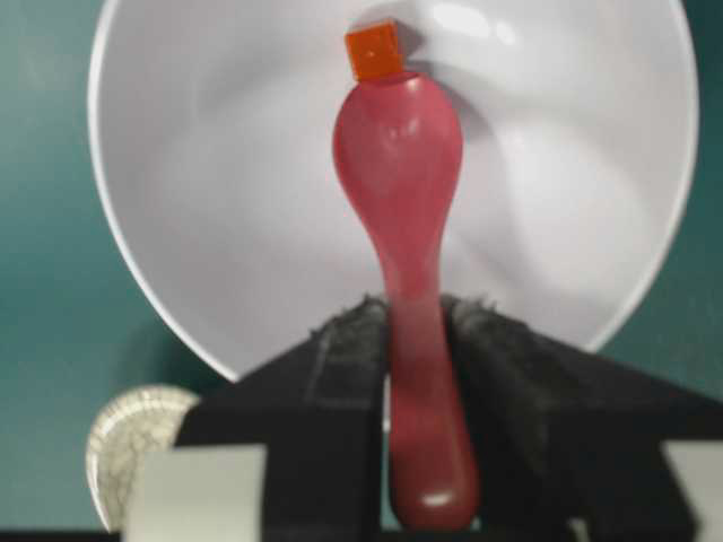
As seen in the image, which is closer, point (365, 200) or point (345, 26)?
point (365, 200)

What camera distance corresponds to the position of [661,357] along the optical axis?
26.1cm

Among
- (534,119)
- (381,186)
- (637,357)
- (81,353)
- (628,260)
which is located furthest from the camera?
(81,353)

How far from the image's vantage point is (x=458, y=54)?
0.240 m

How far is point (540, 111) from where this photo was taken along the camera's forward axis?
0.231 meters

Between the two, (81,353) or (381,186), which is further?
(81,353)

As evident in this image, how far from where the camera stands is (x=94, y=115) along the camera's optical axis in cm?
20.0

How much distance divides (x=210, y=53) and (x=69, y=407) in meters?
0.158

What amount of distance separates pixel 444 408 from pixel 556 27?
14.2cm

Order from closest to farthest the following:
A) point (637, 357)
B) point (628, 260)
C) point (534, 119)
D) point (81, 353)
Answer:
point (628, 260) < point (534, 119) < point (637, 357) < point (81, 353)

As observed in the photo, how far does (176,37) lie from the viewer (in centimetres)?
21.6

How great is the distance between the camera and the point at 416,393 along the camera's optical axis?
130mm

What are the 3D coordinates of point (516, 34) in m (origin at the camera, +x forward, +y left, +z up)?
(0.230, -0.050, 0.077)

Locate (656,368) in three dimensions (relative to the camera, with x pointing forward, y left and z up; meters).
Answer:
(0.262, -0.107, -0.031)

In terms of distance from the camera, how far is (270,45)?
239 millimetres

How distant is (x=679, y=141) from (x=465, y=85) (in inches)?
3.16

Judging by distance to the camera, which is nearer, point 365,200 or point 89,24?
point 365,200

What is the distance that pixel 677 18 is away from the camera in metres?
0.180

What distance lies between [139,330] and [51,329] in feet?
0.122

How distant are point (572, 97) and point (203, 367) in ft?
0.547

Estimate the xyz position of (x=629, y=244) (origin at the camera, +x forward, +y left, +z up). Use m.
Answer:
(0.192, -0.071, 0.010)

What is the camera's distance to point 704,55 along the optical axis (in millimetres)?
242

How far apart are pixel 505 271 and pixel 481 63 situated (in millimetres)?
68
